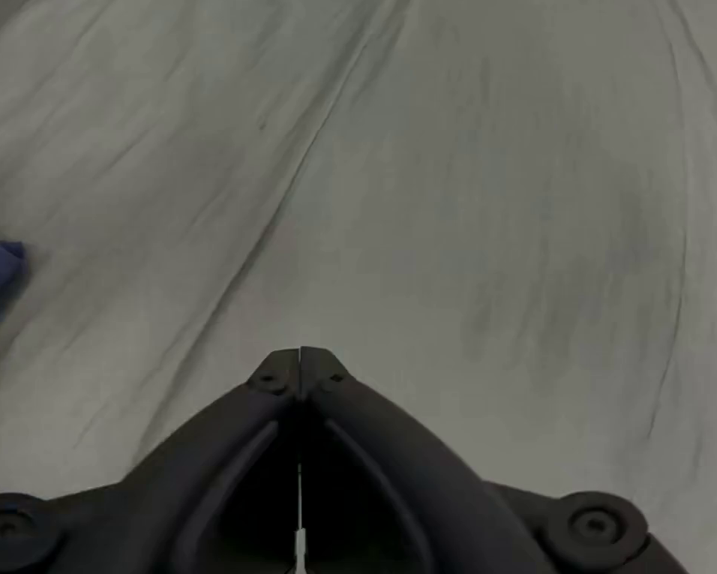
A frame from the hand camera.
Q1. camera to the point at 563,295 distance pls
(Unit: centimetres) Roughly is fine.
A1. It's roughly 23 centimetres from the lens.

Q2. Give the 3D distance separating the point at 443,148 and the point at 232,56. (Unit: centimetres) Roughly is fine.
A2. Looks like 17 centimetres.

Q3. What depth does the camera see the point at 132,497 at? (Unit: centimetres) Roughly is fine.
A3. 6 centimetres.

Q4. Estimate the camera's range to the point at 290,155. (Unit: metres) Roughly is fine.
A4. It's 0.24 metres away.

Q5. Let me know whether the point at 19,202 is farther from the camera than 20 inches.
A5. No

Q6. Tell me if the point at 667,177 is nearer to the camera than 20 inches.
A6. Yes

